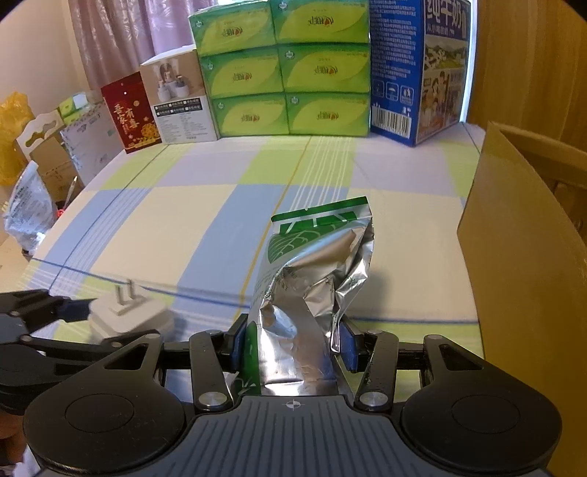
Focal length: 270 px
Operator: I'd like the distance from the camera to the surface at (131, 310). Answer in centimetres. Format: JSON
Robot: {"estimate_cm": 18.0}
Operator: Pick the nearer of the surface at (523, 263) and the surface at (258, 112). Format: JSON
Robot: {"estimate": "surface at (523, 263)"}
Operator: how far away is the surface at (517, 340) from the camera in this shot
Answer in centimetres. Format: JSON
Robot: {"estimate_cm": 12.3}
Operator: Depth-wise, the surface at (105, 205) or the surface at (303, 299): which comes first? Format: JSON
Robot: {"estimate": "surface at (303, 299)"}
